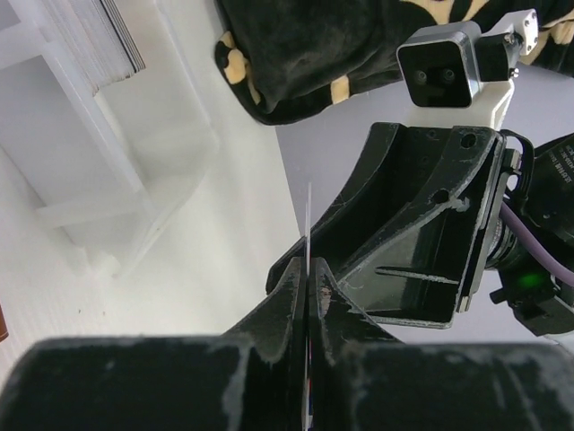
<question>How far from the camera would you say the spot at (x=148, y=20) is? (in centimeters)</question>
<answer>27.4 centimetres</answer>
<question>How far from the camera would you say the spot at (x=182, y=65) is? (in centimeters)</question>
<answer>29.3 centimetres</answer>
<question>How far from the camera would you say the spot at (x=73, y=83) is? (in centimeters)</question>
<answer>19.7 centimetres</answer>
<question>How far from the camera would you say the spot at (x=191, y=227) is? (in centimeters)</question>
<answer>40.8 centimetres</answer>
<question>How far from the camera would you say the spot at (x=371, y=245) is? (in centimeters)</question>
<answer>16.8 centimetres</answer>
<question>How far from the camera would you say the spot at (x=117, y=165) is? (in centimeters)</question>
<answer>21.7 centimetres</answer>
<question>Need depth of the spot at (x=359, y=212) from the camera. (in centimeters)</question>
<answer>20.6 centimetres</answer>
